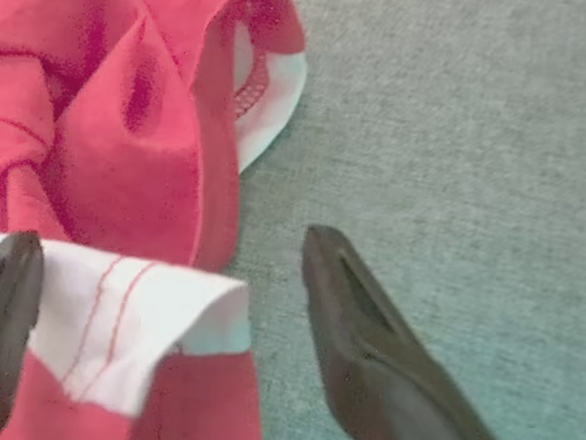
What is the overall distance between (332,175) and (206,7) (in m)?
0.05

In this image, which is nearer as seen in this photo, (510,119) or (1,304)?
(1,304)

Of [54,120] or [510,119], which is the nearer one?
[54,120]

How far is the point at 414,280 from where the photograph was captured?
140 millimetres

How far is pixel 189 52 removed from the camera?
0.14 metres

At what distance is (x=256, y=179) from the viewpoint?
15.1 centimetres

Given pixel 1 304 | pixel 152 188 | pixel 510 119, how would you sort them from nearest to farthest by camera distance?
pixel 1 304 → pixel 152 188 → pixel 510 119

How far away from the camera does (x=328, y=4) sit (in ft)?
0.56

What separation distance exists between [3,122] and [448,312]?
0.10 meters

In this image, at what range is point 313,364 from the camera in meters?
0.13

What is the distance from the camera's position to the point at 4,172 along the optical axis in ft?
0.40

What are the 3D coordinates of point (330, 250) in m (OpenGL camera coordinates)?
(0.006, -0.005, -0.103)

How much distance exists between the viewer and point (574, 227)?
5.63 inches

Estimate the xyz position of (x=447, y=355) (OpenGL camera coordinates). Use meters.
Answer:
(0.029, -0.026, -0.134)

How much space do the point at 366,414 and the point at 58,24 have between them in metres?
0.10

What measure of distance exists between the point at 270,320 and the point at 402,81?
6.6cm

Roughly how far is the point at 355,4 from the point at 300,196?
0.06 meters

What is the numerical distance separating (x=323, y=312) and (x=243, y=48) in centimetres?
7.2

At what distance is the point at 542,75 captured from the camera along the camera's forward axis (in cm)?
15.8

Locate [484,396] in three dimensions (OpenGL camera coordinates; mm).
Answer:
(35, -33, -131)

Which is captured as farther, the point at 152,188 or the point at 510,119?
the point at 510,119

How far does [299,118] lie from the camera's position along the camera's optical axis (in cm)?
15.7

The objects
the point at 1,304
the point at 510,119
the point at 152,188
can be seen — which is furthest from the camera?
the point at 510,119
